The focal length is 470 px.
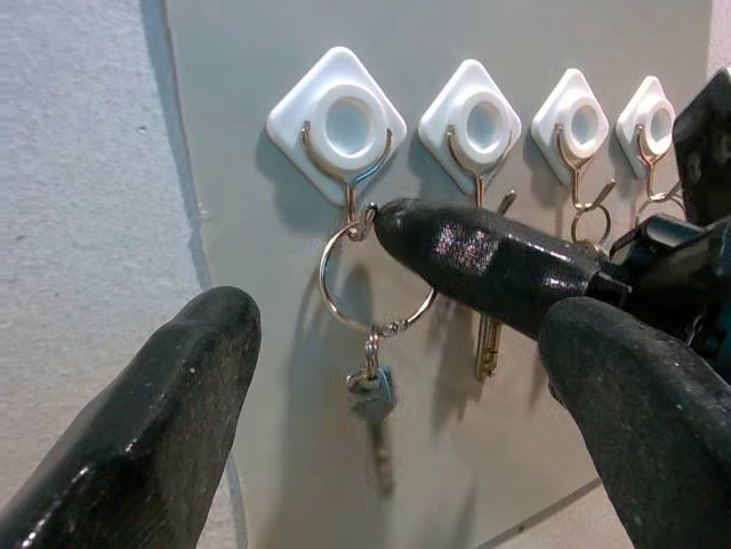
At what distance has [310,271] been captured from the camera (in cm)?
16.8

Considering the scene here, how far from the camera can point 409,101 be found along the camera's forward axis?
17.6 centimetres

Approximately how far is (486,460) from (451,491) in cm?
2.3

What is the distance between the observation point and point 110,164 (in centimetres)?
14.1

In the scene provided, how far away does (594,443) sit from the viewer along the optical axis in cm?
8.4

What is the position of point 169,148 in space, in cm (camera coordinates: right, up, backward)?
(-6.4, 3.9, -14.6)

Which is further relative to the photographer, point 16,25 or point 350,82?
point 350,82

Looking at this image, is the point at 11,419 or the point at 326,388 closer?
the point at 11,419

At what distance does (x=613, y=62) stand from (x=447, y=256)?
15.7cm

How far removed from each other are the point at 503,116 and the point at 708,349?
11.7 centimetres

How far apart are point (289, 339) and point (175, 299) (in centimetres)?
4.1

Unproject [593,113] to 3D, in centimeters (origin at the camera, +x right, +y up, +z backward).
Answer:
(10.3, 7.4, -21.8)

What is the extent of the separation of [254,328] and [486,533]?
204 mm

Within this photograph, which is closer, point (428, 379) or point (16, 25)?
point (16, 25)

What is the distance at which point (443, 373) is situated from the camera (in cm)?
20.5

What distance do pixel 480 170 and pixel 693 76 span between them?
0.159 metres

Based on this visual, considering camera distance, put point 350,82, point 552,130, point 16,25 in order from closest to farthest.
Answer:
point 16,25 → point 350,82 → point 552,130

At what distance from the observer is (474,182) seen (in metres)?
0.195

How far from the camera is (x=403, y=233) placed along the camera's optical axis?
150 mm

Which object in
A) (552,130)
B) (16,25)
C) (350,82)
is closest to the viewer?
(16,25)

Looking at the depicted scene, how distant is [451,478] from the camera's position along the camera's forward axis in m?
0.218

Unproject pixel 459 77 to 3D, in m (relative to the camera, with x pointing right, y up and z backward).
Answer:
(0.034, 0.076, -0.182)

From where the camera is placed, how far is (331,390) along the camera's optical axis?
0.588ft
